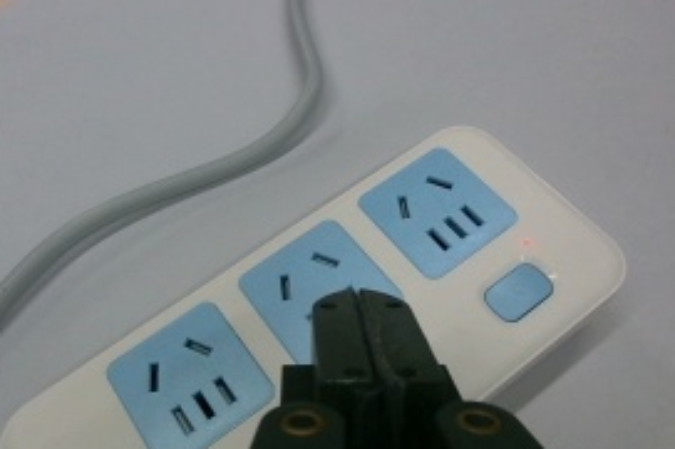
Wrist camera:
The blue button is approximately one centimetre in width.
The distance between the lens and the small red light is fifteen centimetres.
